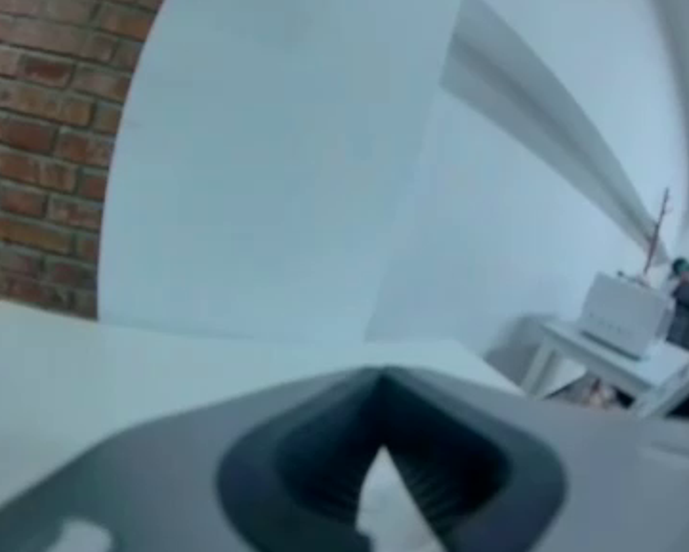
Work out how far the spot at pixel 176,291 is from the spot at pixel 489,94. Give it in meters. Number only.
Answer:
0.831
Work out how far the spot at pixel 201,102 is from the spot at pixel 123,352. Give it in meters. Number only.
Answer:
0.308
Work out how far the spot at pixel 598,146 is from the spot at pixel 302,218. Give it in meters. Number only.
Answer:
1.150
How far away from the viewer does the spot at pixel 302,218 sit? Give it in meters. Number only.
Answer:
0.386
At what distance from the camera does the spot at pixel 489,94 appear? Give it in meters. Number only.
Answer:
0.615
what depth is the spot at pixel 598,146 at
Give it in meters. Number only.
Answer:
0.769
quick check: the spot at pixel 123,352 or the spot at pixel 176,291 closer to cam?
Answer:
spot at pixel 123,352
